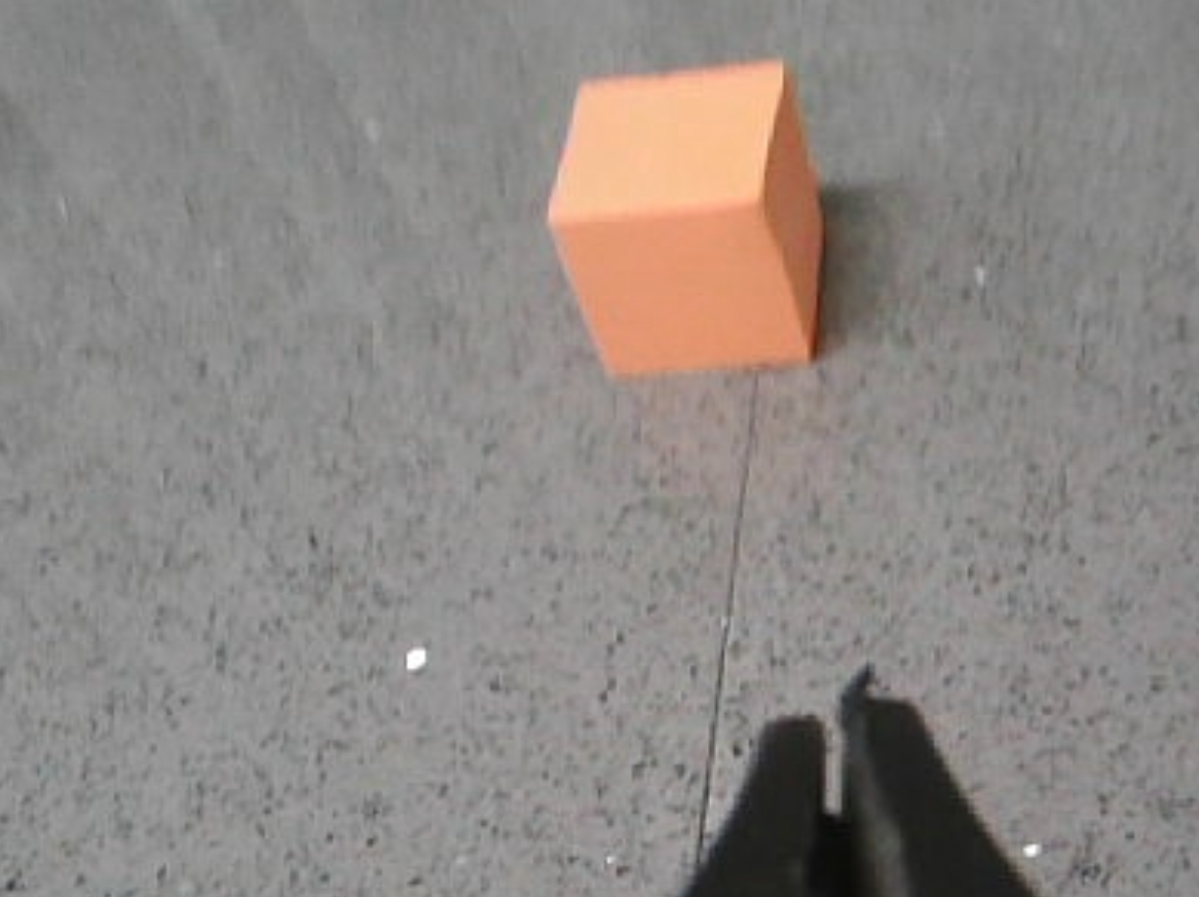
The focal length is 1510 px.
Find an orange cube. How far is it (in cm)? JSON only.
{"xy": [688, 217], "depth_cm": 39.2}
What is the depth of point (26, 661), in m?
0.405
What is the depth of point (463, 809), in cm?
35.3
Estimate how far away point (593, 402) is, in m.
0.435
